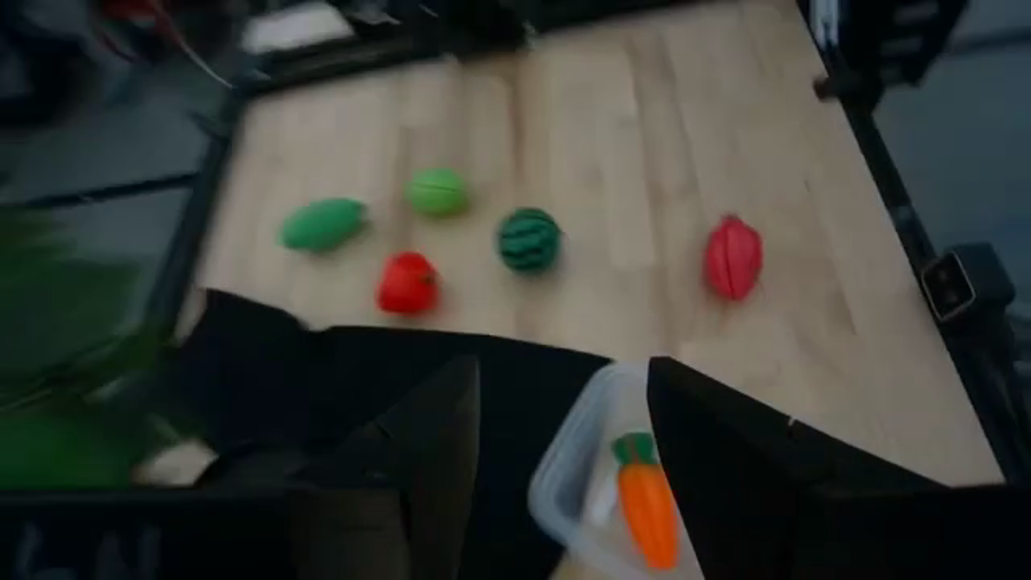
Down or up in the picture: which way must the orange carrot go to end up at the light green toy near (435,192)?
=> Up
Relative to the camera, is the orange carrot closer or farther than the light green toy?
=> Closer
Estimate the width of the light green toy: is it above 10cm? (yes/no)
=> No
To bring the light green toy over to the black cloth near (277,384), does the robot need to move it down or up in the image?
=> Down
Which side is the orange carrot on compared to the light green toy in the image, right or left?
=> Right
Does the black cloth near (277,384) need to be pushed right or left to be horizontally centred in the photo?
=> Right
